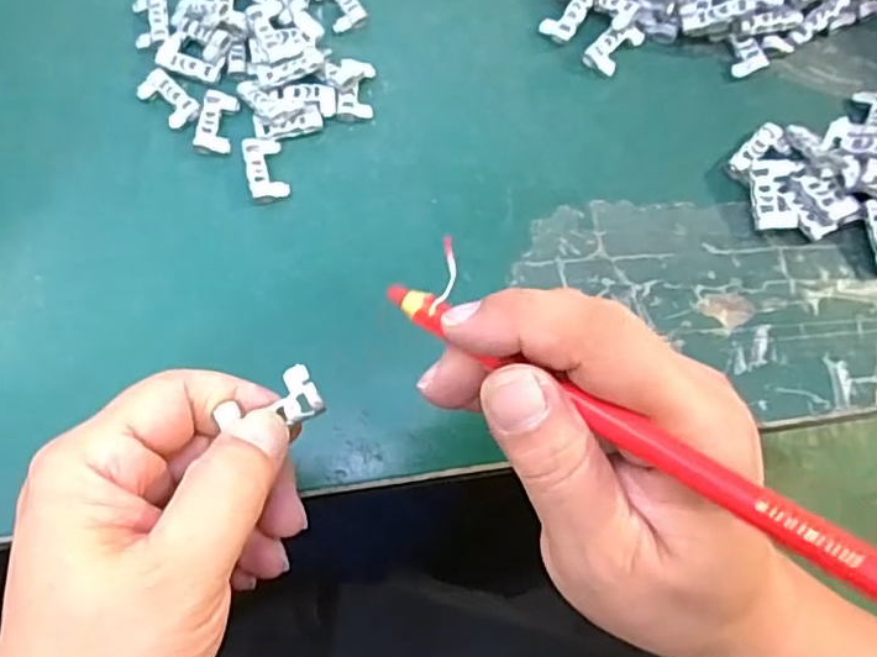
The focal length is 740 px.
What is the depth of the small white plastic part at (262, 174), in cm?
32.2
